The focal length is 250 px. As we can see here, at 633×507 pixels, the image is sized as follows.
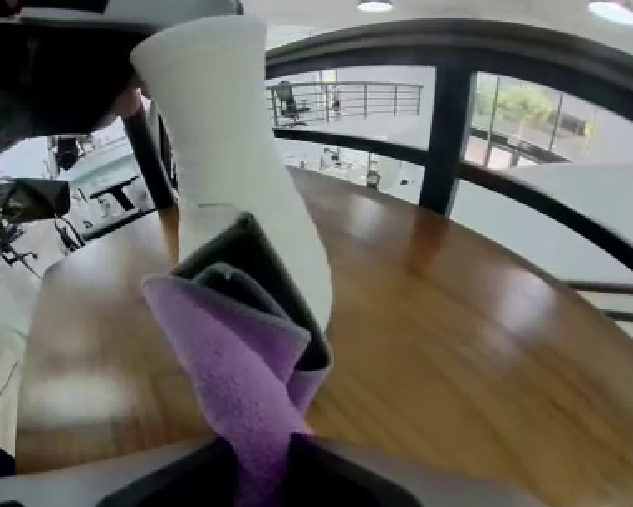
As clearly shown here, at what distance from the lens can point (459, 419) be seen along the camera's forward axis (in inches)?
5.78

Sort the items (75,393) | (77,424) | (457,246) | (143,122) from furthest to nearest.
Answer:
(143,122)
(457,246)
(75,393)
(77,424)

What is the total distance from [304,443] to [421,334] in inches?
6.28

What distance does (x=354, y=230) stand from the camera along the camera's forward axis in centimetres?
35.6

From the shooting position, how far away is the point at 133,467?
0.148ft

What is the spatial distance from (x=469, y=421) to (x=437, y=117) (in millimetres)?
453

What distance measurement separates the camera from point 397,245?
12.81 inches

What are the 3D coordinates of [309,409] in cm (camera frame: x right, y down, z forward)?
(-0.1, 10.7, 15.2)

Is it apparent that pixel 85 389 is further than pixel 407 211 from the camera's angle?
No

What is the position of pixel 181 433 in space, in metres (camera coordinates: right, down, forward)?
(-0.091, 0.124, 0.128)

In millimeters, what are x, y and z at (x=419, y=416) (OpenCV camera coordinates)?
(77, 108, 150)

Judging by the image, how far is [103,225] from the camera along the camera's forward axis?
0.687 metres

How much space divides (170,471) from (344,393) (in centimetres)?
13.8

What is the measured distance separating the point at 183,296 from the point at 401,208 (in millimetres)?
385

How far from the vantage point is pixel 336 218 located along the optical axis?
0.386 metres

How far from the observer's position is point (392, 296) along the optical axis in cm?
24.8

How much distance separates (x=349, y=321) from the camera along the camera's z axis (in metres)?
0.221

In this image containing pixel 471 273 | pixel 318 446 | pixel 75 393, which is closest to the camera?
pixel 318 446

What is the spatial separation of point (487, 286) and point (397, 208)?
0.634 ft

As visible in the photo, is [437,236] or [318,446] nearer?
[318,446]

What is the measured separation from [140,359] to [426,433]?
24.5 cm

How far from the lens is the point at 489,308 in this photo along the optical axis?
0.236 m
